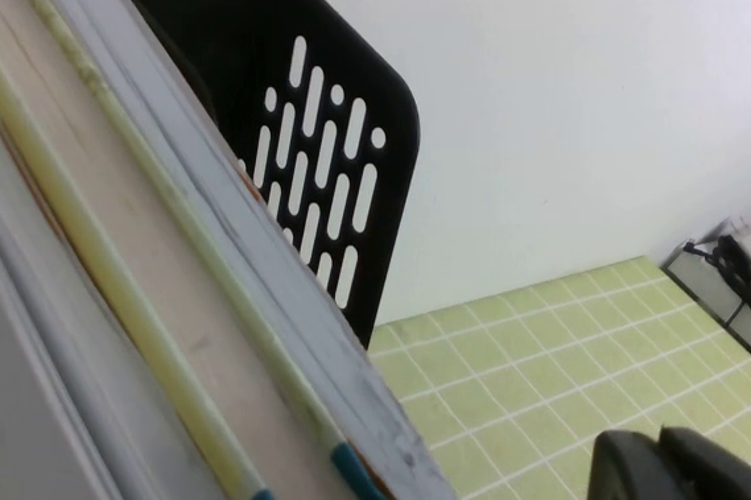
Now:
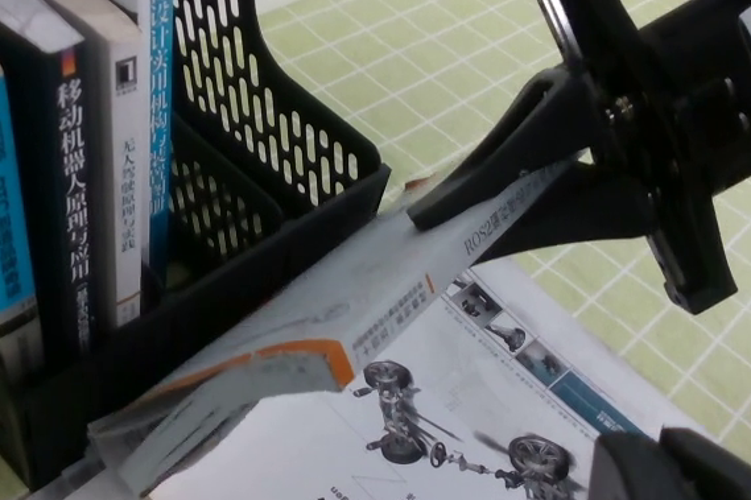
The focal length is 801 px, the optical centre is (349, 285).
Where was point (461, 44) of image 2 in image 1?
[506, 448]
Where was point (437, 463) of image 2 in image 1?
out of view
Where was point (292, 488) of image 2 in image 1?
out of view
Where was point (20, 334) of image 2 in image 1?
out of view
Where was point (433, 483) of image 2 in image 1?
out of view
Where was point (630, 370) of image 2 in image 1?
out of view
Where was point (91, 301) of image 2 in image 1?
out of view
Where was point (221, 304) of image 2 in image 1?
out of view
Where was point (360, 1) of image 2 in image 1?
[399, 363]
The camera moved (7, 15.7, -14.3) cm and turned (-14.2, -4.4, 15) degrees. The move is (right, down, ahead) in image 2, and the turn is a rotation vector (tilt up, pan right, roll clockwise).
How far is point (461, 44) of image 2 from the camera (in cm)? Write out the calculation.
Same point in image 1: (506, 448)
Lens distortion: small
Without the rotation = (506, 448) rotated by (14.2, 4.4, -15) degrees = (580, 196)
Disparity in y = 196 - 44 = 152 px
Pixels from centre = 196 - 285 = -89 px
Depth = (focal length * move down - pixels from centre * move ahead) / disparity = (801 * 15.7 - (-89) * (-14.3)) / 152 = (12575.7 - 1272.7) / 152 = 11303 / 152 = 74.4 cm
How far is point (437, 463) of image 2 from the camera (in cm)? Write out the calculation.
Same point in image 1: out of view, so can't triangulate
Estimated depth ≈ 43.8 cm
